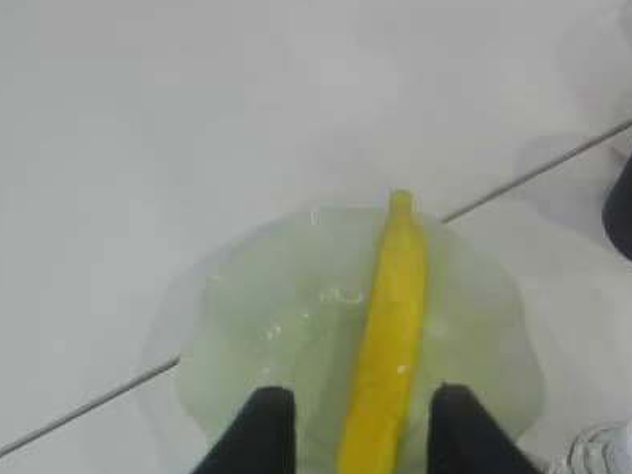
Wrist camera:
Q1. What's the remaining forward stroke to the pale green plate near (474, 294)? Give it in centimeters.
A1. 36.7 cm.

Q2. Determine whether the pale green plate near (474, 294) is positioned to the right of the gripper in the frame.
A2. Yes.

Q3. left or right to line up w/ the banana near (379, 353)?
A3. Right.

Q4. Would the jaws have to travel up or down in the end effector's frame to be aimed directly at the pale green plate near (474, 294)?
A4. Down.

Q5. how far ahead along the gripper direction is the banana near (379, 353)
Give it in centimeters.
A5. 33.6 cm.

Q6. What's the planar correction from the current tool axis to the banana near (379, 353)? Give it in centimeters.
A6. 1.6 cm right, 17.5 cm down.

